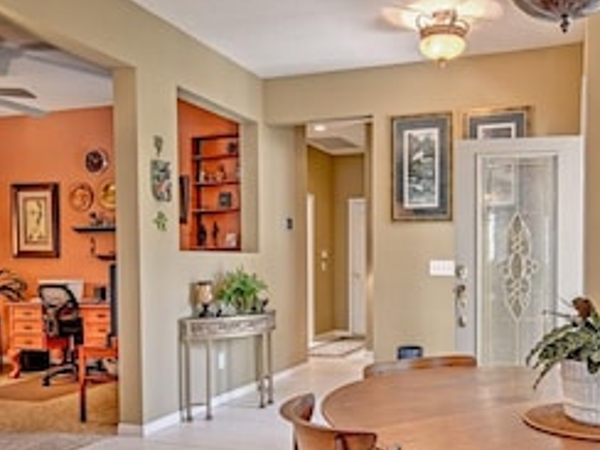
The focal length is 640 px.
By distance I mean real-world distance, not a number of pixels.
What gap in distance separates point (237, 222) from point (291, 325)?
121 centimetres

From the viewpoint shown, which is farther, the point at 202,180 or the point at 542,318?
the point at 202,180

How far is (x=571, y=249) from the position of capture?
417cm

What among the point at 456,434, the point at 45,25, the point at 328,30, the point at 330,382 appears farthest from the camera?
the point at 330,382

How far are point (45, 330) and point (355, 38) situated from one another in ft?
13.5

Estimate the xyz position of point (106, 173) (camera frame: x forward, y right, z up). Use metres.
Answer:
(7.03, -1.95, 0.50)

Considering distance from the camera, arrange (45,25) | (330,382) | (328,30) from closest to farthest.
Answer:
(45,25)
(328,30)
(330,382)

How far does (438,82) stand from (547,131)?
100 cm

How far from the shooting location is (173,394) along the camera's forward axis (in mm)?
4647

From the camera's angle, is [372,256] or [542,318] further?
[372,256]

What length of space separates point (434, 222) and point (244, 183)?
1785 mm

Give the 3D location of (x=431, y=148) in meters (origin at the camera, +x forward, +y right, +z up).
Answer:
(5.46, 1.16, 0.63)

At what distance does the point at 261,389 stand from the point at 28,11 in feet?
10.2

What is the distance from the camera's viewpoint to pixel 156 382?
447 centimetres

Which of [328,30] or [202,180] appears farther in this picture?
[202,180]

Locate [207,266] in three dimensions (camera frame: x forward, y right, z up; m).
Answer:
(5.20, -0.70, -0.36)

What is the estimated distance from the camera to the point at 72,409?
5186mm

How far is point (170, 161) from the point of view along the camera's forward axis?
4.70m

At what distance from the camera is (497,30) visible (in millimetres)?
4699

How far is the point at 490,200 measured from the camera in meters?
4.38

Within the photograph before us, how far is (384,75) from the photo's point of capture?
18.5 feet

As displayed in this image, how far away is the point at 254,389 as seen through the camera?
5.66 metres

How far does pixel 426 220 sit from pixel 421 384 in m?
3.56
